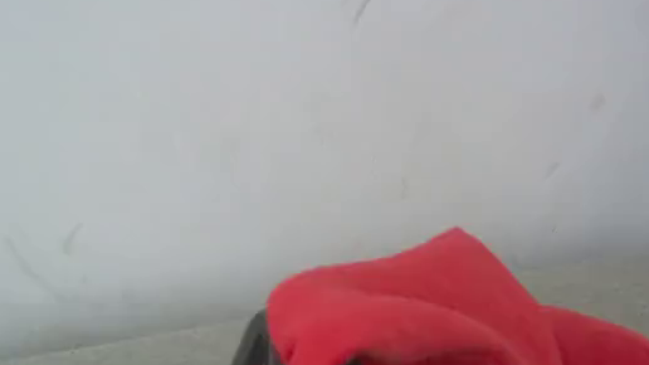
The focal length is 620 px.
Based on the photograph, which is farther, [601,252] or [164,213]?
[601,252]

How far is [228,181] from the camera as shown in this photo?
39.6cm

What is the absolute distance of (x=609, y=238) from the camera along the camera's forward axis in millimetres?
474

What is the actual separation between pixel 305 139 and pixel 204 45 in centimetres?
8.3

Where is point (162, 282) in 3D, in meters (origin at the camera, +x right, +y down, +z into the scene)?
(-0.117, 0.073, 0.446)

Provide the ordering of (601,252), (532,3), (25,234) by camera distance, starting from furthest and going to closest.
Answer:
(601,252) → (25,234) → (532,3)

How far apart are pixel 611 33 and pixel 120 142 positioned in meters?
0.290

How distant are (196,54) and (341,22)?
0.260 feet

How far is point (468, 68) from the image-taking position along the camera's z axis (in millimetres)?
367

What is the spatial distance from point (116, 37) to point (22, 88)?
0.204 ft

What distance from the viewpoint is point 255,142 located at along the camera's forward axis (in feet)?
1.253

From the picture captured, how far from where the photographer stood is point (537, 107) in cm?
39.1

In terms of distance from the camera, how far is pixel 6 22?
316mm

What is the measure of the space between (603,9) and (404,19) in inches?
4.40

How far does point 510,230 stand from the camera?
0.457 meters

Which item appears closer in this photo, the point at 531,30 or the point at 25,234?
the point at 531,30

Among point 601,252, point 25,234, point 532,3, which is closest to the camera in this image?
point 532,3

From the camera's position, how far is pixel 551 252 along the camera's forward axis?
47.8 cm

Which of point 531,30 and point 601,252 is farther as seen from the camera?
point 601,252

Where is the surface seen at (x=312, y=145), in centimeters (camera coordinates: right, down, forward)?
(-0.8, -2.2, 38.8)

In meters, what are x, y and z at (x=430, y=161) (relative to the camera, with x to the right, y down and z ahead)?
(0.068, -0.012, 0.408)

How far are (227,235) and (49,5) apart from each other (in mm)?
181

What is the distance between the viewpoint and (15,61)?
0.330m
